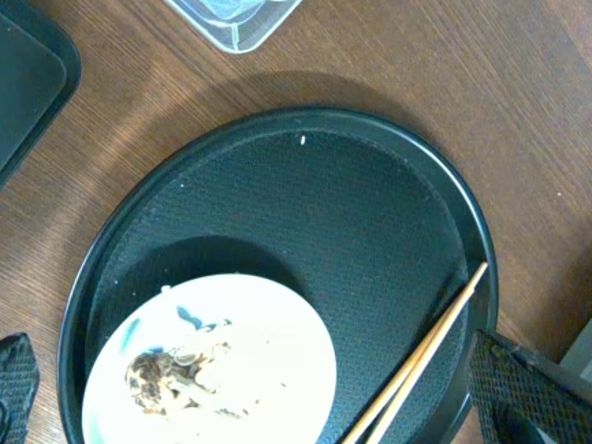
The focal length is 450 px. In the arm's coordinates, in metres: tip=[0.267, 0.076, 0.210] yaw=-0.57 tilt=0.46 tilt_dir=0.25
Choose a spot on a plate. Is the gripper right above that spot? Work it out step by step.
Plate: at (271, 344)
Spot straight below the gripper: (151, 209)
Gap right in the picture ≈ 0.088 m
Gap up in the picture ≈ -0.110 m
Picture right, in the arm's axes = (cos(yaw), sin(yaw)) = (cos(-0.57), sin(-0.57)) = (0.842, -0.540)
Picture up, in the arm's axes = (-sin(yaw), cos(yaw)) = (0.540, 0.842)
Move = gap right × picture right + gap up × picture up = 0.088 × (0.842, -0.540) + (-0.110) × (0.540, 0.842) = (0.015, -0.140) m
Goal = tip + move = (0.267, 0.076) + (0.015, -0.140) = (0.282, -0.064) m
Length of the move = √(0.015² + (-0.140)²) = 0.141 m
Lined up (within 0.02 m)? 0.141 ≥ 0.02, so no
